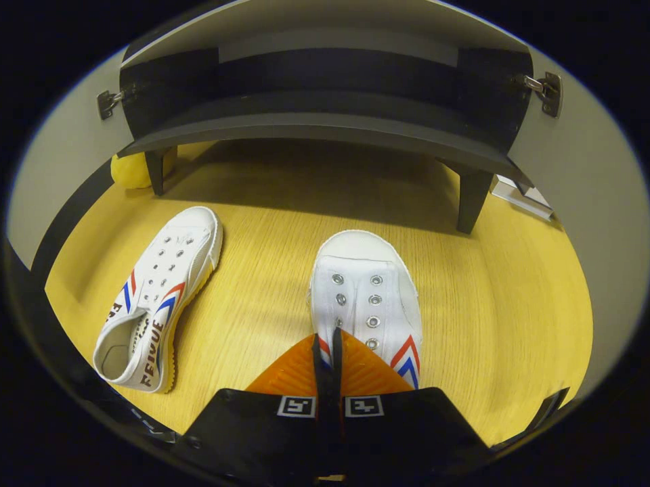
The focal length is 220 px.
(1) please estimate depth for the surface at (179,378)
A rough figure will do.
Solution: 13 cm
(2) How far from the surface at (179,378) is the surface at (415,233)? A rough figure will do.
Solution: 31 cm
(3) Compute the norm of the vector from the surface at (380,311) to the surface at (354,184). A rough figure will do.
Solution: 21 cm
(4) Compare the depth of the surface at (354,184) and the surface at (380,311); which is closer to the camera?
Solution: the surface at (380,311)
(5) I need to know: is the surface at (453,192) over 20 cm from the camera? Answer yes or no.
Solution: yes
